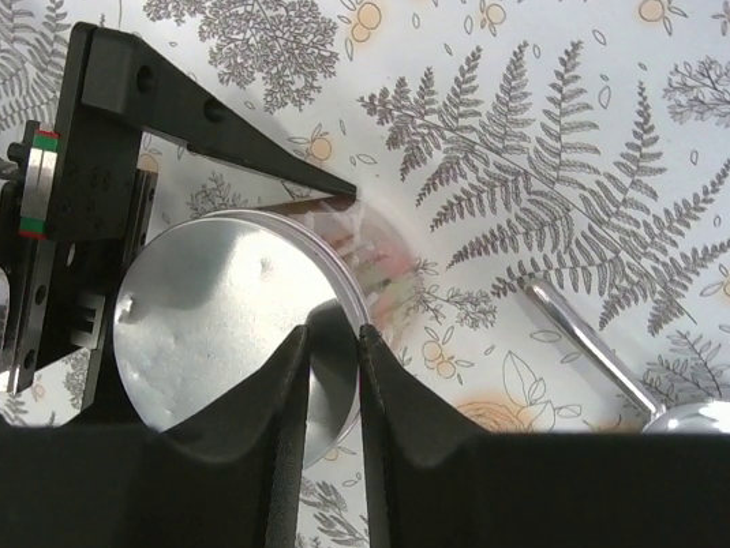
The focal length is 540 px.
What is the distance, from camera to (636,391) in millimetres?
210

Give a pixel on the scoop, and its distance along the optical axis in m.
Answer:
(583, 344), 0.223 m

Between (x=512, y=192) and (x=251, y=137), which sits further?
(x=512, y=192)

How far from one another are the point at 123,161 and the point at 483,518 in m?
0.17

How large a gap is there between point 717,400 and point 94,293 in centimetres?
24.5

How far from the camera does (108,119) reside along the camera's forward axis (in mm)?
157

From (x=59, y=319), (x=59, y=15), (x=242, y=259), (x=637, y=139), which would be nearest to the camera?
(x=242, y=259)

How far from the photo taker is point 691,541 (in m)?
0.03

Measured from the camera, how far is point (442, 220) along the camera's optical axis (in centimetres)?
23.5

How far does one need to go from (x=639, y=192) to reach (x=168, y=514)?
0.718ft

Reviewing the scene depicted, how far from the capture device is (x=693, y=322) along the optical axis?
0.711ft

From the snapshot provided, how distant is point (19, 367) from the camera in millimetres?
151

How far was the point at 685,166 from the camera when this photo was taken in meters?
0.21

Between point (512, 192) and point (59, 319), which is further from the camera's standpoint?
point (512, 192)

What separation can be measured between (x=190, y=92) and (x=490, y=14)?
0.12 meters

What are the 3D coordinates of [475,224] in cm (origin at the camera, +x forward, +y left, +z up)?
(23.1, -4.7, 2.1)

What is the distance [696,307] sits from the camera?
21.6cm

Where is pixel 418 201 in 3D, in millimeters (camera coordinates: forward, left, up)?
(236, -23, 32)
